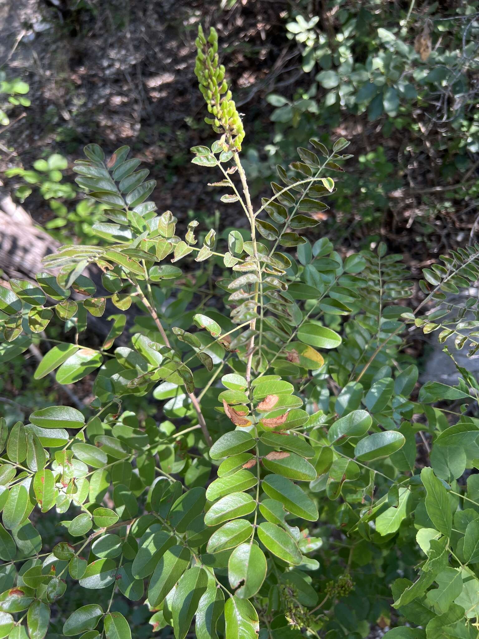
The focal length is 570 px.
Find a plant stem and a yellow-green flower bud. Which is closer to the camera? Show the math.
Plant stem: pixel (168, 344), depth ≈ 48.8 cm
Yellow-green flower bud: pixel (216, 89), depth ≈ 35.7 cm
Depths: 35.7 < 48.8
Closer: yellow-green flower bud
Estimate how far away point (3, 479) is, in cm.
38.6
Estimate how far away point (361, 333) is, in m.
0.541
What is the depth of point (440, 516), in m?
0.355
